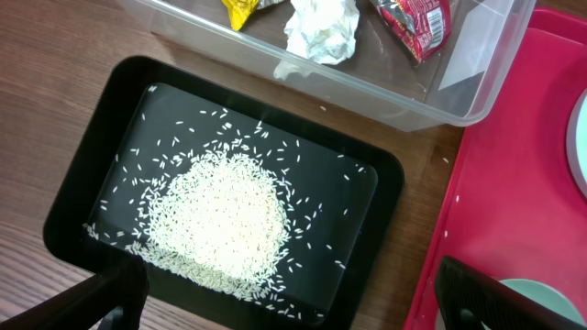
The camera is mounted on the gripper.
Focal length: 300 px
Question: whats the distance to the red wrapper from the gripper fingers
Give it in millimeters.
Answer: 248 mm.

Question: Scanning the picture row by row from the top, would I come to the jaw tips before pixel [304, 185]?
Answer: No.

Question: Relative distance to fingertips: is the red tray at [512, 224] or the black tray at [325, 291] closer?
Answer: The black tray.

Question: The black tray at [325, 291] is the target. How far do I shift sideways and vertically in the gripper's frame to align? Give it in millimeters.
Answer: 30 mm to the right and 161 mm down.

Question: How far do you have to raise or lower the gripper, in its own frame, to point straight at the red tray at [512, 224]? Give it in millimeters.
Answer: 108 mm down.

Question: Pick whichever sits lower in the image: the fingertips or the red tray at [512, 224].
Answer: The fingertips.

